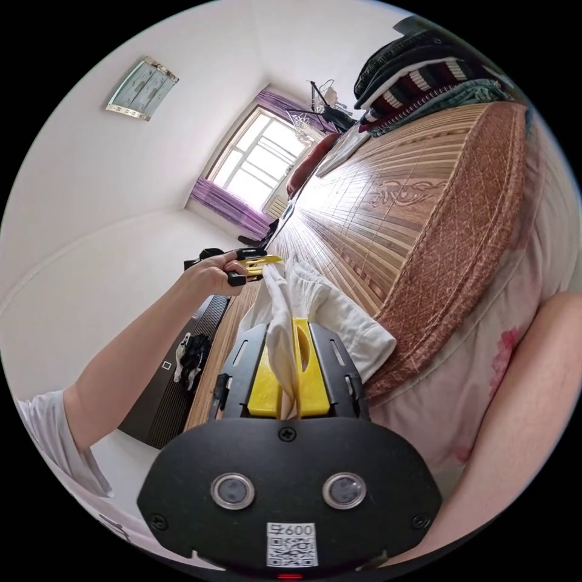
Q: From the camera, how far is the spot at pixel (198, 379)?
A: 122.5 cm from the camera.
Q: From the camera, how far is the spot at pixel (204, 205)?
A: 370.0 cm from the camera.
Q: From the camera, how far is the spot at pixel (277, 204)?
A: 399.8 cm from the camera.
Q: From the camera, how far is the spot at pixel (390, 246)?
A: 17.4 cm from the camera.
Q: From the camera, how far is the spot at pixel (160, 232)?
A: 266.8 cm from the camera.
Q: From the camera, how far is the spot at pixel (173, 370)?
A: 140.6 cm from the camera.
